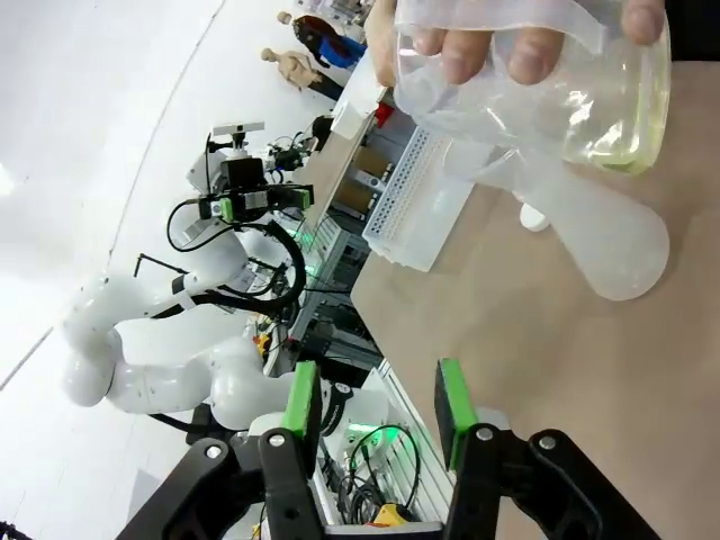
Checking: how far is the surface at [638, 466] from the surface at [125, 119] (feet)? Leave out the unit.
15.1
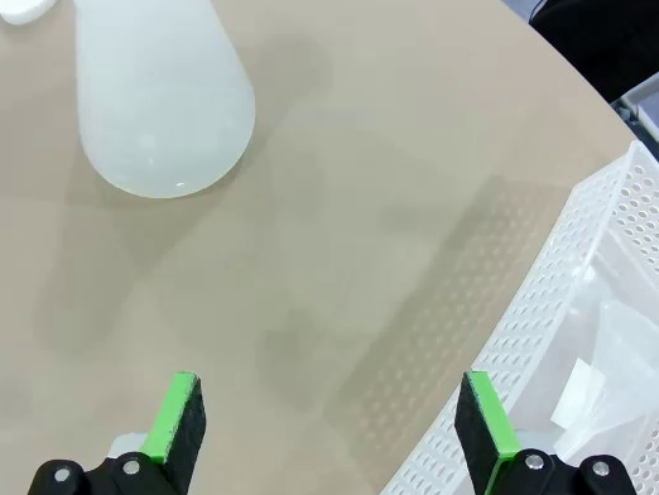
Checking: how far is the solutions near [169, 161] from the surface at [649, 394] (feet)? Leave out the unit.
1.3
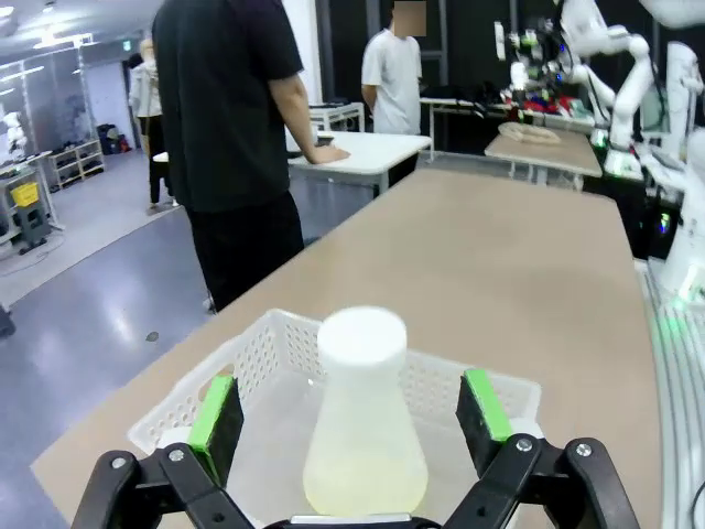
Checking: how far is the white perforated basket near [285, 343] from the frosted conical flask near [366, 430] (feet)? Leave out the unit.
0.7
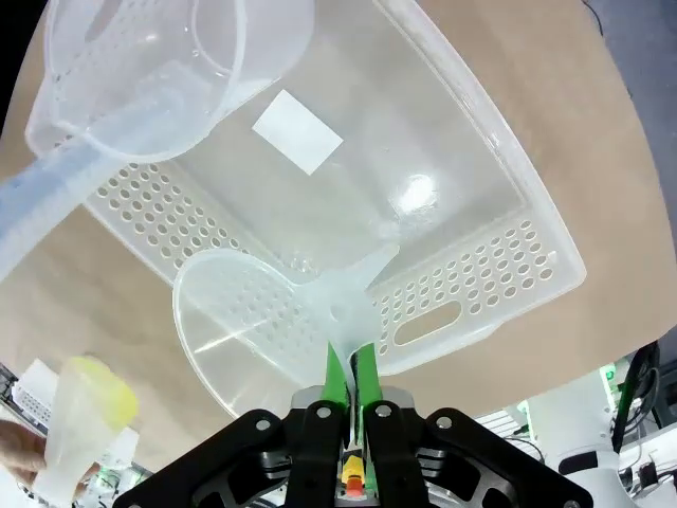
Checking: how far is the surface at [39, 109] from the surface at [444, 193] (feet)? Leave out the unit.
0.9
